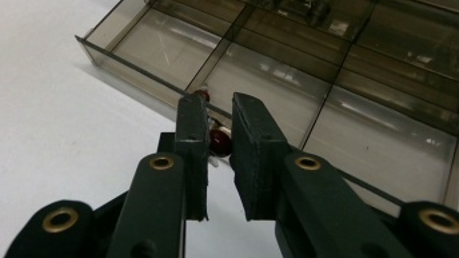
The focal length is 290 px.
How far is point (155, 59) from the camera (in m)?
0.205
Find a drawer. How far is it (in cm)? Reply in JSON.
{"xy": [283, 80], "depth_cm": 18.9}
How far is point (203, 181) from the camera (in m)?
0.076
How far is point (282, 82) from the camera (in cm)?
18.8
